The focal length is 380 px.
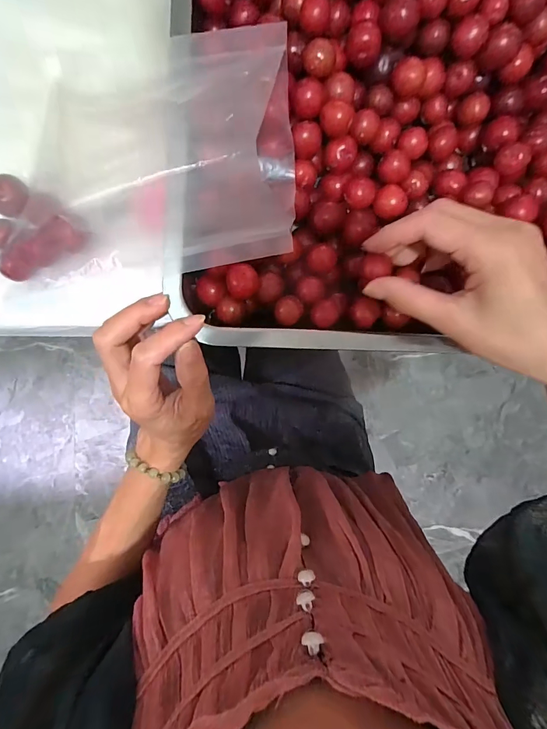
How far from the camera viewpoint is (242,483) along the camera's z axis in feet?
1.20

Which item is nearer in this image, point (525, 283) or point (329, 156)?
point (525, 283)

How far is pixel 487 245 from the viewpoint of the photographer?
207 millimetres

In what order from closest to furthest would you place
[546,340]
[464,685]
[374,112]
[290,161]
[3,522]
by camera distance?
[464,685], [546,340], [290,161], [374,112], [3,522]

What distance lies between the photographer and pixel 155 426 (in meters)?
0.26

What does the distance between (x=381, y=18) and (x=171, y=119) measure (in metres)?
0.16

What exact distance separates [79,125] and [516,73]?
0.32 meters

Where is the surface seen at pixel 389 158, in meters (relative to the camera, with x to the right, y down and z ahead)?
(0.086, -0.153, 0.282)

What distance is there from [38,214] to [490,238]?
0.27m

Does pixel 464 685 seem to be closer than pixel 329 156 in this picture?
Yes

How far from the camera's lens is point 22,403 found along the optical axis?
101.8 centimetres

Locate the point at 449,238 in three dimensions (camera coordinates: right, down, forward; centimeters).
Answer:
(9.9, -7.2, 21.8)

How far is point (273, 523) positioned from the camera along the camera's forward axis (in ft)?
0.93

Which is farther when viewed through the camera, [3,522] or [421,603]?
[3,522]

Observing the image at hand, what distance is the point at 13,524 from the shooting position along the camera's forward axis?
103.9 centimetres

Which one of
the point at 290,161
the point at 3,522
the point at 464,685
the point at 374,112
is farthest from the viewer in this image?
the point at 3,522

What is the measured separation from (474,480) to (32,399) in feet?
4.54

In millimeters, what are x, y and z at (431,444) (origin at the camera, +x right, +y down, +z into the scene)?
(512, 259, 1258)

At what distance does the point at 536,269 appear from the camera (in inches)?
8.24

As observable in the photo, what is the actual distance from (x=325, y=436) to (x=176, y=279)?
0.36 m

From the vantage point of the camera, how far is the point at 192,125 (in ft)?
0.80

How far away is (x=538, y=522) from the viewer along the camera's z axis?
298mm

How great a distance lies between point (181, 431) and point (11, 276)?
16.3 centimetres
